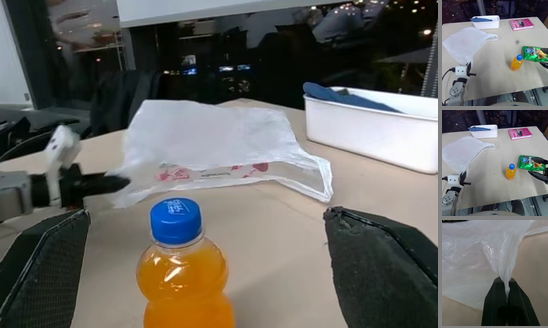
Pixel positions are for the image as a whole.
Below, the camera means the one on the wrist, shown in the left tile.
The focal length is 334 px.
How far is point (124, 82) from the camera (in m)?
1.052
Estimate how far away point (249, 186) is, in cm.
49.4
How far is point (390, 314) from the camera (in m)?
0.068
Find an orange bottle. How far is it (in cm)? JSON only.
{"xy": [184, 303], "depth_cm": 18.4}
